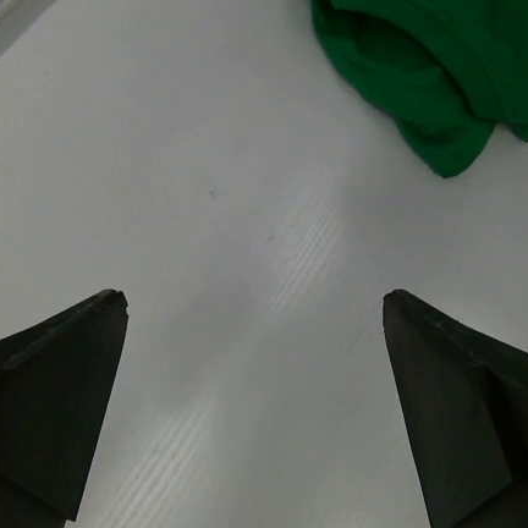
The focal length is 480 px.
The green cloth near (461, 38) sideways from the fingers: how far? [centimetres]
13.5 centimetres to the right
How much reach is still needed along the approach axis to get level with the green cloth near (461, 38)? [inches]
8.9 inches
